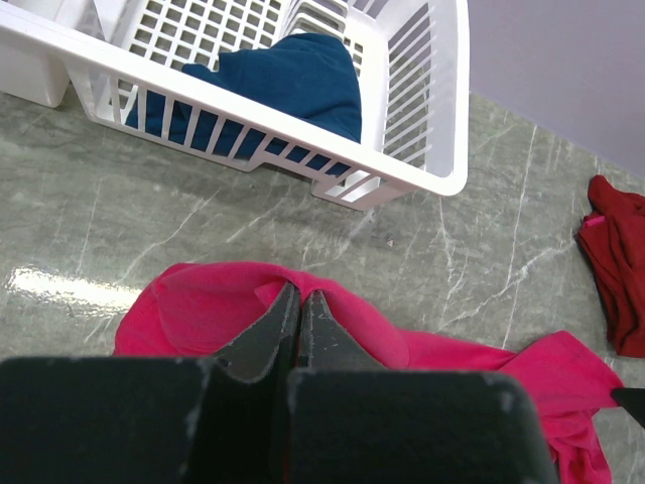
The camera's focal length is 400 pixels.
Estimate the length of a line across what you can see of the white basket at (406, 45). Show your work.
True size: about 34.3 cm
Edges: (83, 104), (468, 104)
Apparent size = 468 - 83 = 385 px
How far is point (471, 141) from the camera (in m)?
0.588
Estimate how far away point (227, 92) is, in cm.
27.0
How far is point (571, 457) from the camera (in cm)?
49.2
